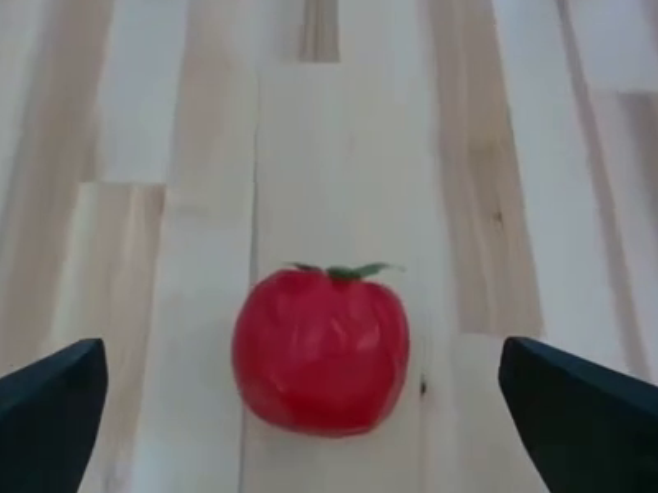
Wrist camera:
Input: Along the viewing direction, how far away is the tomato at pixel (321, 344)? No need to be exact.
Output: Depth: 17 cm.
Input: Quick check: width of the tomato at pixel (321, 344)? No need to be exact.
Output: I'd say 6 cm.
